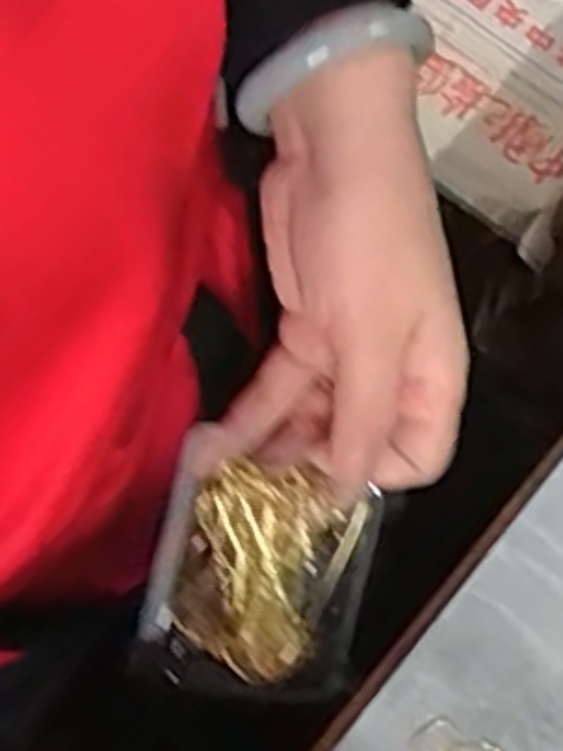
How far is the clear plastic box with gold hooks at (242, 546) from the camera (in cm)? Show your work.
Opposite edges: (291, 465), (237, 698)
True span ≈ 8.0 cm
Span in pixels = √((291 - 237)² + (698 - 465)²) = 239 px
Focal length ≈ 1070 px
Distance from the camera = focal length × true span / span in pixels = 1070 × 8.0 / 239 = 35.8 cm
